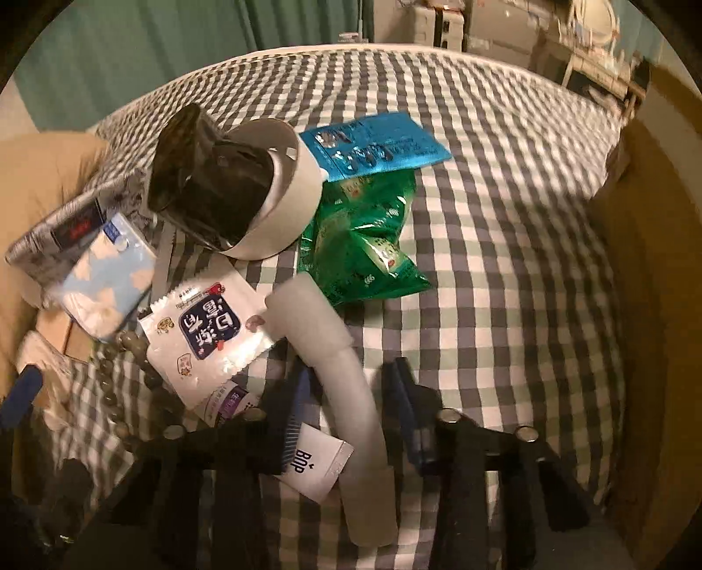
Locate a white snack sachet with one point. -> <205, 337>
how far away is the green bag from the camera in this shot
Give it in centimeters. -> 11.0cm
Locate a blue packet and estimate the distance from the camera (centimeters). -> <377, 145>, 16.9cm
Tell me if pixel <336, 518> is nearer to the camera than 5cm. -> no
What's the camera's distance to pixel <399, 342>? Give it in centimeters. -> 12.1cm
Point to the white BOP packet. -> <316, 464>
